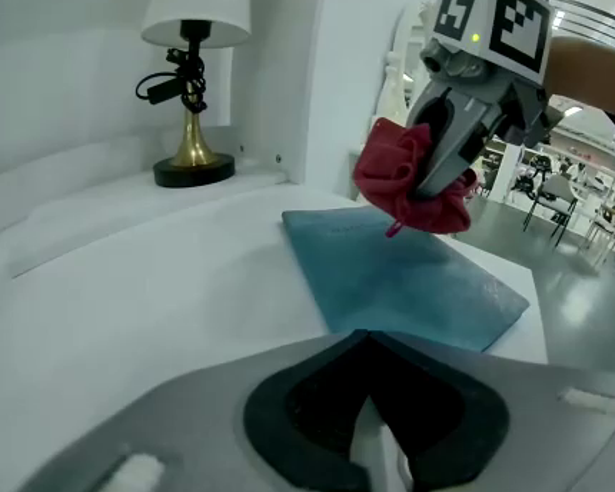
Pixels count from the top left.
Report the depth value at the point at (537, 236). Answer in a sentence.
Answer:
The range from the camera to the point at (537, 236) is 1741 millimeters.
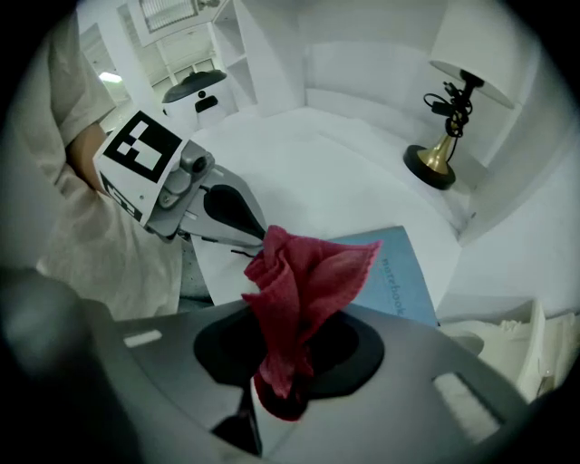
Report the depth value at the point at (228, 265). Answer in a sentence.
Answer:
The range from the camera to the point at (228, 265) is 182 millimeters.
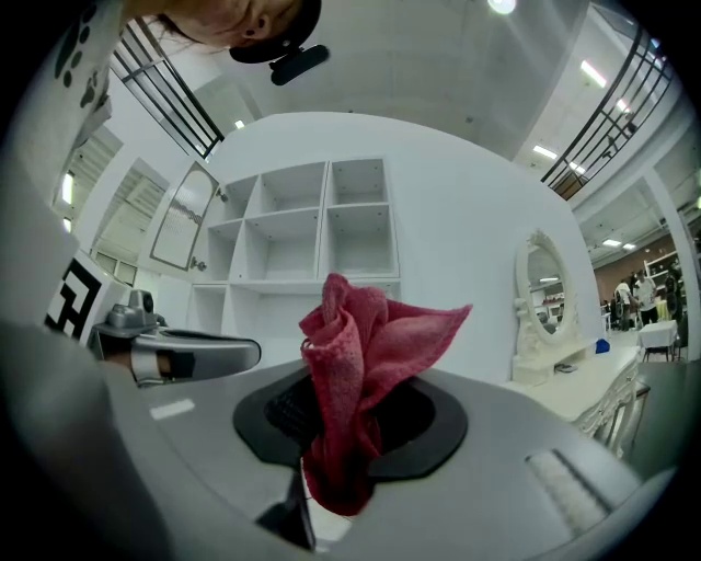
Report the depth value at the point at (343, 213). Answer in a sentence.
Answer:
The range from the camera to the point at (343, 213) is 640 millimeters.
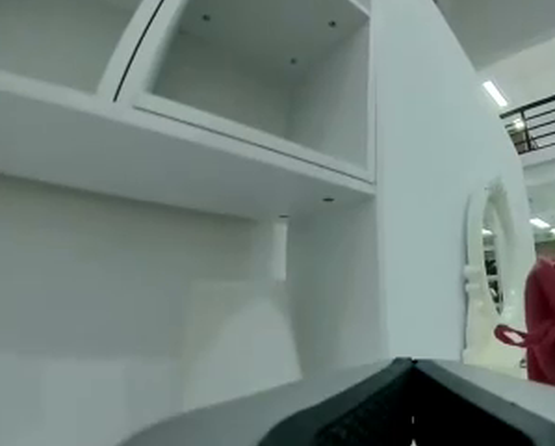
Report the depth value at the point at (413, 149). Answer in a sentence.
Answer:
The range from the camera to the point at (413, 149) is 769 millimeters.
